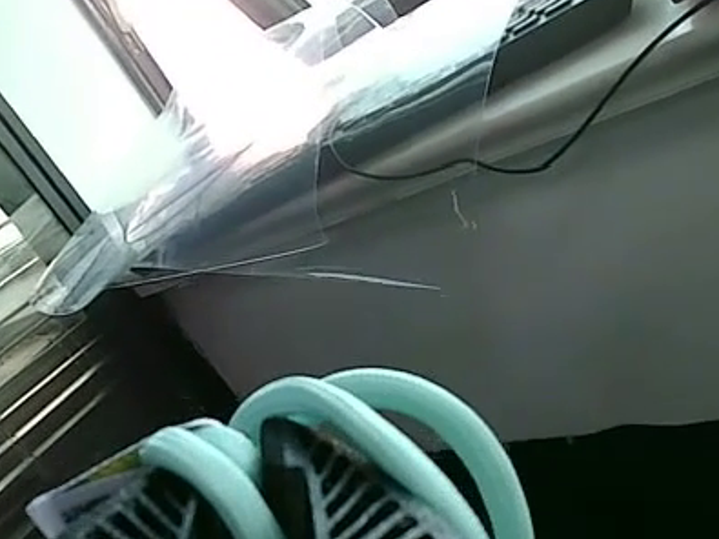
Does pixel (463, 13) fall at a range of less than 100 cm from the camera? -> Yep
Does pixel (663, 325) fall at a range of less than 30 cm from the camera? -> Nope
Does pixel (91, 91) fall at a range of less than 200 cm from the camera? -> Yep
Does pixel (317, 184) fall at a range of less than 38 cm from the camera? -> Nope
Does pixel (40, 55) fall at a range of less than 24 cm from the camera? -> Nope
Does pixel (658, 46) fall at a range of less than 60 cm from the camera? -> Yep
